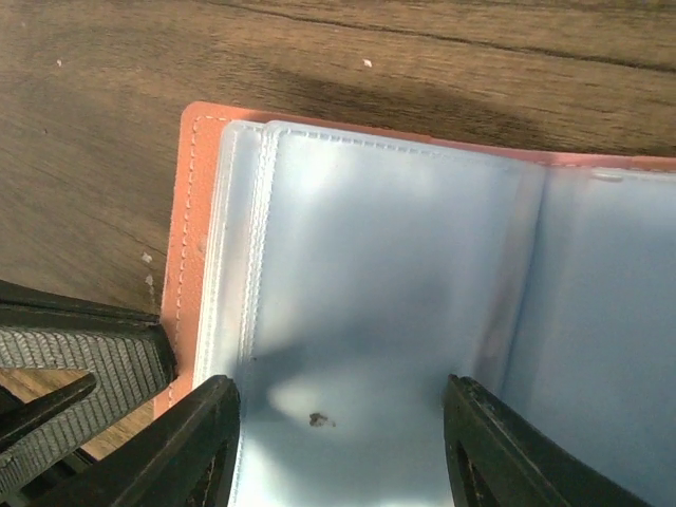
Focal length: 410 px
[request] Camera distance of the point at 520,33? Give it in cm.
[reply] 9.6 cm
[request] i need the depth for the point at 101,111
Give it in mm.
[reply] 158 mm
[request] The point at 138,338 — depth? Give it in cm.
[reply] 9.2 cm
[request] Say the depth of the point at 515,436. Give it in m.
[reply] 0.066 m
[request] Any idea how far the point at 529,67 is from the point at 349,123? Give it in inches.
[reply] 1.8 in
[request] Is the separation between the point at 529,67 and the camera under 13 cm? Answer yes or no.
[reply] yes
